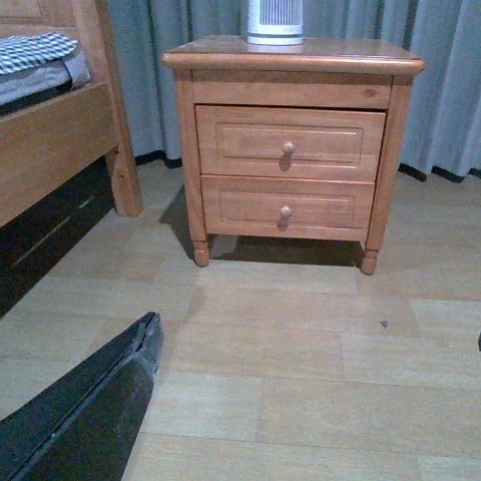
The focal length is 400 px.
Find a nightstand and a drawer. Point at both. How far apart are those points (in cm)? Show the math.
Nightstand: pixel (292, 129), depth ≈ 78.4 cm
Drawer: pixel (243, 140), depth ≈ 79.7 cm
Difference in the image plane ≈ 9.9 cm
Depth difference = 79.7 - 78.4 = 1.3 cm
Straight-line distance = √(difference in the image plane² + depth difference²) = √(9.9² + 1.3²) = 10.0 cm
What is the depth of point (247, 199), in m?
0.86
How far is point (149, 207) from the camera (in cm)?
125.4
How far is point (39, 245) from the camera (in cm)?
103.3
